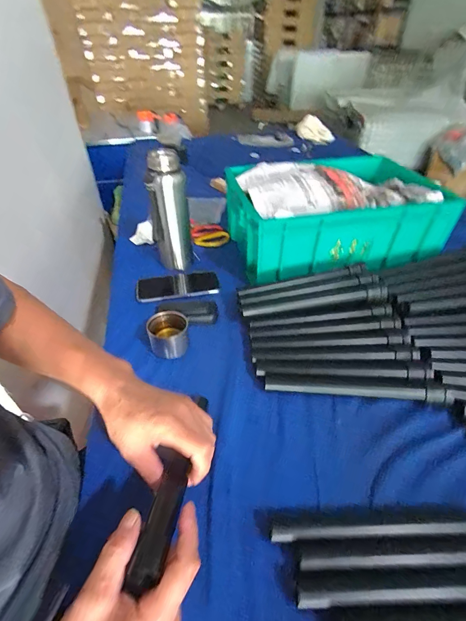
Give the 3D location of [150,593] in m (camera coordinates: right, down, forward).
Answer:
(-0.058, 0.200, 0.196)

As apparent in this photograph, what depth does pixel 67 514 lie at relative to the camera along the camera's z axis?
0.313m

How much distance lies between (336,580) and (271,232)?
48.5cm

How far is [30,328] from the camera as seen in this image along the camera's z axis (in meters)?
0.350

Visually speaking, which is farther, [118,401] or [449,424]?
[449,424]

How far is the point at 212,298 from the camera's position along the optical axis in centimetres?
61.0

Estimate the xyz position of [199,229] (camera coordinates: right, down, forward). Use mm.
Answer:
(-87, -201, 841)

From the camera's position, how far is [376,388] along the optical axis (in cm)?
42.2

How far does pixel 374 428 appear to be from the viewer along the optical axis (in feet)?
1.263

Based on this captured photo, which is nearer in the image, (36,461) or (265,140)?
(36,461)

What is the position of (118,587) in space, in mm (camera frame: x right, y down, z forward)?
(-83, 201, 200)

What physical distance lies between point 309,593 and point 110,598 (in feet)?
0.546

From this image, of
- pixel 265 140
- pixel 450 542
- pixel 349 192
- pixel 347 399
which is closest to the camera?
pixel 450 542

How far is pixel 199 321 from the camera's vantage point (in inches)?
21.85

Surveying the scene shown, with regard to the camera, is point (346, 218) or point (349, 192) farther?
point (349, 192)

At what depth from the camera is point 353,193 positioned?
0.649 metres

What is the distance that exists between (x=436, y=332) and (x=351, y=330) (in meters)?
0.132

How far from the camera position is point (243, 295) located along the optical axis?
1.835 ft

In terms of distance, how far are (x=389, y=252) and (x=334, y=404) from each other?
37.4cm

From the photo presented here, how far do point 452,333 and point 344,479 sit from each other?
12.59 inches

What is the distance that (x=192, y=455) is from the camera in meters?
0.268

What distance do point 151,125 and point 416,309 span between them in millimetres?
1601

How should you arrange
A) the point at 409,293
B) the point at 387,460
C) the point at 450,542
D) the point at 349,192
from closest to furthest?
the point at 450,542, the point at 387,460, the point at 409,293, the point at 349,192
